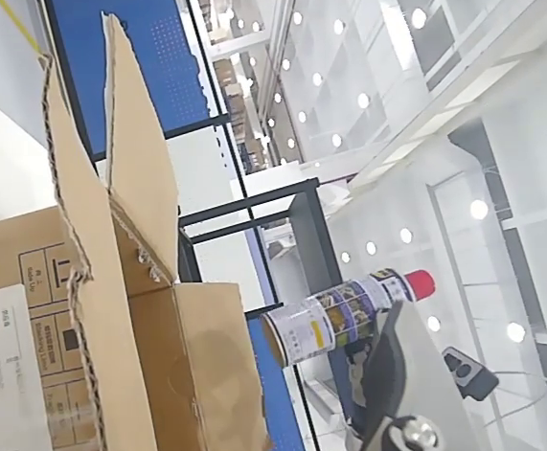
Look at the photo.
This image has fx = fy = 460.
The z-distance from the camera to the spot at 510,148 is 5.186 metres.
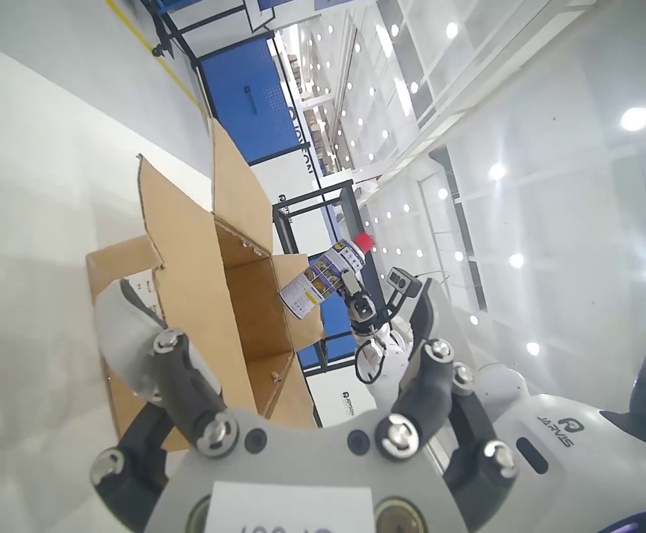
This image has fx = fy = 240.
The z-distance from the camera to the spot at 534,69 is 2.955 metres.
